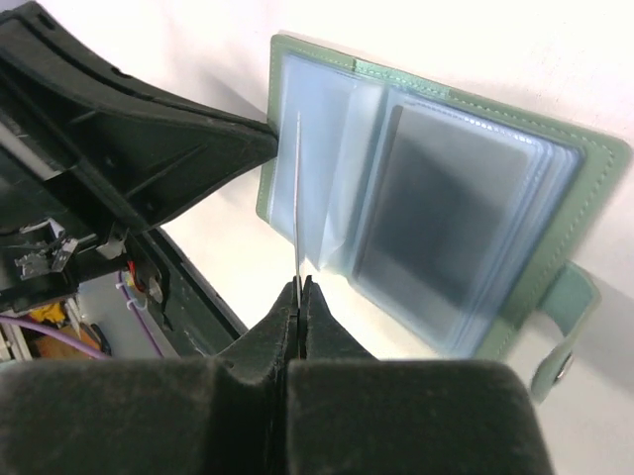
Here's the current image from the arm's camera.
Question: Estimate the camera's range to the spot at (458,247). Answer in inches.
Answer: 6.1

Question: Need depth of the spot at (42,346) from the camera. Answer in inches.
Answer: 82.5

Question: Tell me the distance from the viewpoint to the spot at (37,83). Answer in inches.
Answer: 6.0

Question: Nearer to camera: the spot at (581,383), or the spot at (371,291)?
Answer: spot at (581,383)

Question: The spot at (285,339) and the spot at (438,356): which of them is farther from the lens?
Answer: spot at (438,356)

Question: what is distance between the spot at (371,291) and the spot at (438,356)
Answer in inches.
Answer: 1.7

